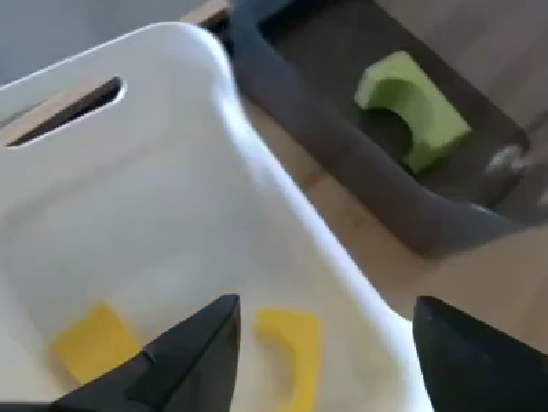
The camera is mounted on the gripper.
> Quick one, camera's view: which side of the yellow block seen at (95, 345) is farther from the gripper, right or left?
left
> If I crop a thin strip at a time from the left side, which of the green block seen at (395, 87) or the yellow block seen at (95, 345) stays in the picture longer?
the green block
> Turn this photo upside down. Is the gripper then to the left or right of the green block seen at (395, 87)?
right
